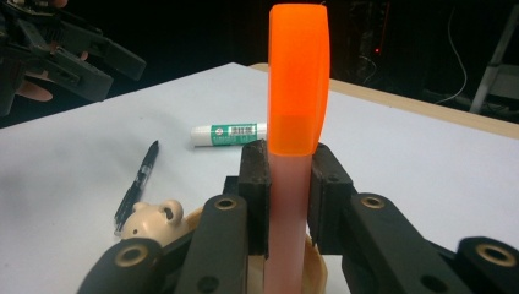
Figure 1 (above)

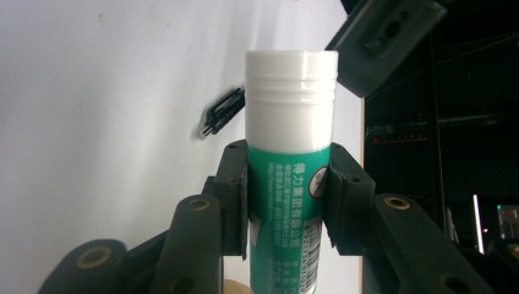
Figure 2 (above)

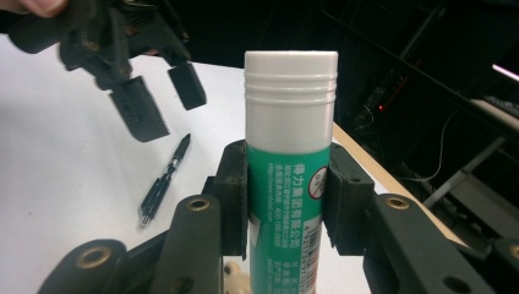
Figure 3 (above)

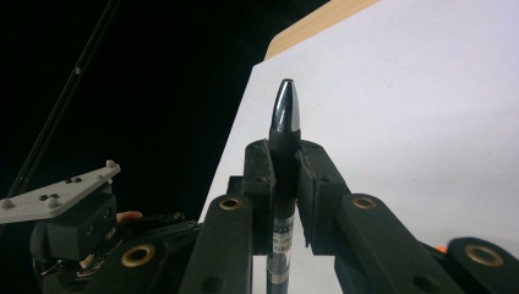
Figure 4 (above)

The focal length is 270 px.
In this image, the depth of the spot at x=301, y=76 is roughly 0.45 m.
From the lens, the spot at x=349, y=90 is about 0.34 m away.
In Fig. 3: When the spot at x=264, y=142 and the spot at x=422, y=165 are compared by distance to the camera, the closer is the spot at x=264, y=142.
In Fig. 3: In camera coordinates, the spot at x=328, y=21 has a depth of 1.31 m.
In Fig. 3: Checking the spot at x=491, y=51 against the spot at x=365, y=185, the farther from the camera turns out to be the spot at x=491, y=51.
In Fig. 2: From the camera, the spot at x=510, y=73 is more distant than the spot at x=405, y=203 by 1.13 m.
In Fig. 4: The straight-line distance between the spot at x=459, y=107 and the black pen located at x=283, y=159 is 0.21 m.
